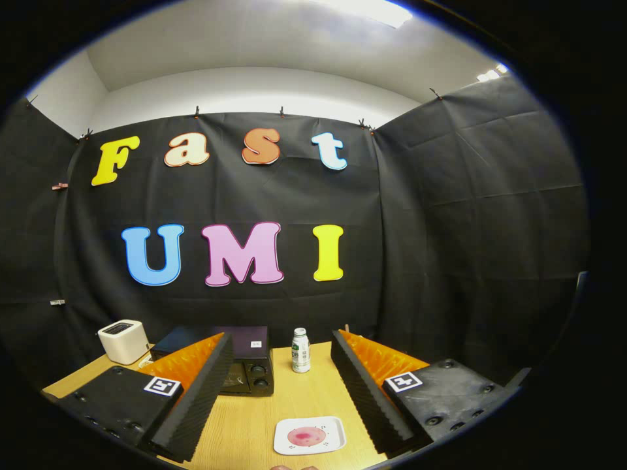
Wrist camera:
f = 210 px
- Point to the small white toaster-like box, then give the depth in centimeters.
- (123, 341), 42.8 cm
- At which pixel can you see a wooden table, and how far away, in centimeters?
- (317, 391), 46.8 cm
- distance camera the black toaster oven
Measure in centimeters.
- Estimated at 41.0 cm.
